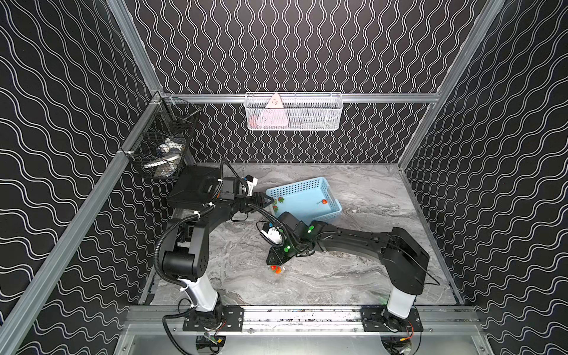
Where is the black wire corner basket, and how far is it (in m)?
(164, 132), 1.025 m
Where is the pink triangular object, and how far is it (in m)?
(274, 114), 0.874 m
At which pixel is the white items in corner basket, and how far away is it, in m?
(170, 151), 0.882 m
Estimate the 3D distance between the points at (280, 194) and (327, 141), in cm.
37.9
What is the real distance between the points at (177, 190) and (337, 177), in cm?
79.7
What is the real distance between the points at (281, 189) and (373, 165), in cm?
55.9
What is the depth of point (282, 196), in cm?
106.6
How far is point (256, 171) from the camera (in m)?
1.203
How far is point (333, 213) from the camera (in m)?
0.939
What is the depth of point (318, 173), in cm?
120.6
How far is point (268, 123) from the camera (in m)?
0.913
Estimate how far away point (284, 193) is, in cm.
106.2
